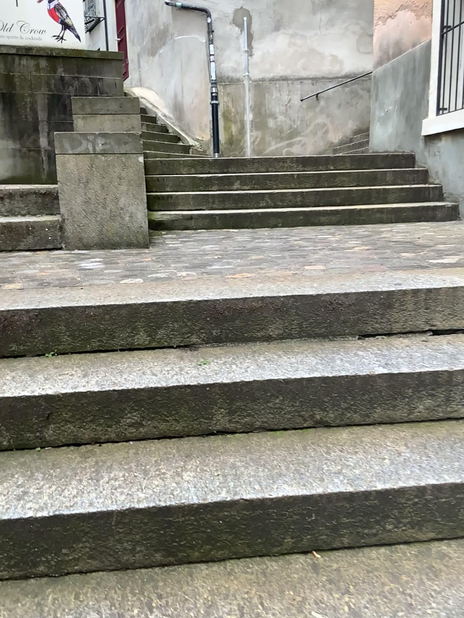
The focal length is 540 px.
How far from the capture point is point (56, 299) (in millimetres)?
1782

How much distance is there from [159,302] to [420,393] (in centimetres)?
86

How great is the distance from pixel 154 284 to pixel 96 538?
96cm

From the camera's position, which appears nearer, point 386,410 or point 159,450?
point 159,450

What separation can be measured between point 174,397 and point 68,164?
6.68 ft

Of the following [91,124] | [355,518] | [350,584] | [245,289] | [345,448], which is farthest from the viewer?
[91,124]

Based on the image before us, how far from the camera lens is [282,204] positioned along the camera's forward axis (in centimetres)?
473

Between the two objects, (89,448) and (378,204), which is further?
(378,204)

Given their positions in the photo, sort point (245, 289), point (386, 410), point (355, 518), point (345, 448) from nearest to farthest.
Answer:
1. point (355, 518)
2. point (345, 448)
3. point (386, 410)
4. point (245, 289)

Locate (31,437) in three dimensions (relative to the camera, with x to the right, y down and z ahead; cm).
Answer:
(-56, 36, 151)

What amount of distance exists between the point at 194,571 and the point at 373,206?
382 centimetres

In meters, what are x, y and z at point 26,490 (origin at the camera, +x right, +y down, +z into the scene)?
(-0.51, 0.45, 1.33)

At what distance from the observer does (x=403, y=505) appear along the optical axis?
1320 millimetres

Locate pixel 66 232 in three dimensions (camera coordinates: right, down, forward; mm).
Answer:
(-961, -447, 3117)

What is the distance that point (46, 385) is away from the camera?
60.2 inches

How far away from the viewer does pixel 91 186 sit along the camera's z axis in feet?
10.2

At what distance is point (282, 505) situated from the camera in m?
1.28

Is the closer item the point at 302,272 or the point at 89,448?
the point at 89,448

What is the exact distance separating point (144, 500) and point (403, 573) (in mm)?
622

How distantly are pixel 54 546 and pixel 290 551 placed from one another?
0.56 meters

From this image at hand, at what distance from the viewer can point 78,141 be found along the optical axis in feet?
10.0

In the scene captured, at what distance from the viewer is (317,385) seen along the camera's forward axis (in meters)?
1.56

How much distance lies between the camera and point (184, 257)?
268 cm
